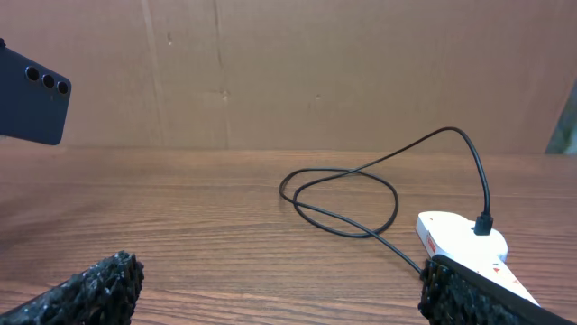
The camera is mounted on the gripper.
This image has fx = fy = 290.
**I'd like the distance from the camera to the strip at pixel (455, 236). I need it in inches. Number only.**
11.7

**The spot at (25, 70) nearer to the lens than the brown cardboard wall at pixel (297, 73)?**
Yep.

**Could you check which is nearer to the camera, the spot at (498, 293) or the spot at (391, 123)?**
spot at (498, 293)

